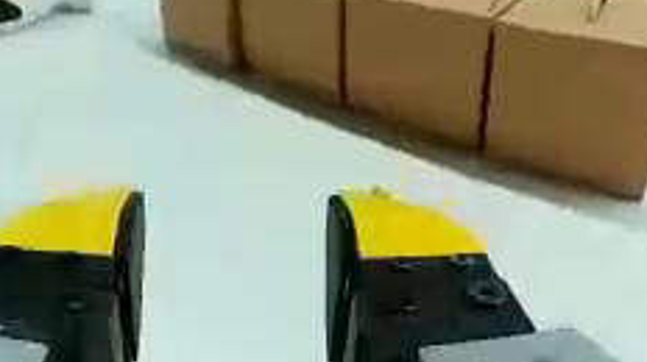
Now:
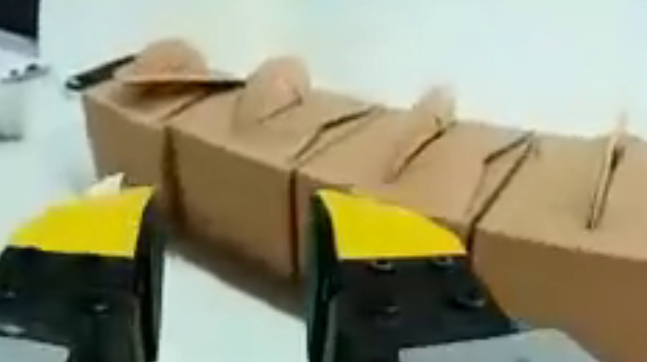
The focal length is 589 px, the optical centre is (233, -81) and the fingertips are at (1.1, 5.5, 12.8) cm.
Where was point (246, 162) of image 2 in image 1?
out of view
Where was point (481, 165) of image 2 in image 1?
out of view
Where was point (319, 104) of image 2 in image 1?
out of view
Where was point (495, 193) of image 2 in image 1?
[511, 3]
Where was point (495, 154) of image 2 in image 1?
out of view
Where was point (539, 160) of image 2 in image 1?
out of view
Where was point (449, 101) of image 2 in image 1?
out of view
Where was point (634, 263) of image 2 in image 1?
[628, 47]
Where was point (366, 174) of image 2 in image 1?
out of view
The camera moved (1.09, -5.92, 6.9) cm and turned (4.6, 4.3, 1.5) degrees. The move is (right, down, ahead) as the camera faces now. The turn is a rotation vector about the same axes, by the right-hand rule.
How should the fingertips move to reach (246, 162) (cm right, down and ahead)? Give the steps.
In image 1: out of view, so can't triangulate
Estimated depth ≈ 30.1 cm
Right of the camera ≈ 0.7 cm
Down from the camera ≈ 13.2 cm
From the fingertips = (right, down, depth) - fingertips = (0.7, 13.2, 30.1) - (1.1, 5.5, 12.8) = (-0.4, 7.7, 17.3) cm
Between the fingers? no
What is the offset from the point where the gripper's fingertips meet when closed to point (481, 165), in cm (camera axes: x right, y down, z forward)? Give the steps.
In image 1: out of view, so can't triangulate
Estimated depth ≈ 24.6 cm
Right of the camera ≈ 11.8 cm
Down from the camera ≈ 11.8 cm
From the fingertips = (right, down, depth) - fingertips = (11.8, 11.8, 24.6) - (1.1, 5.5, 12.8) = (10.7, 6.3, 11.8) cm
Between the fingers? no
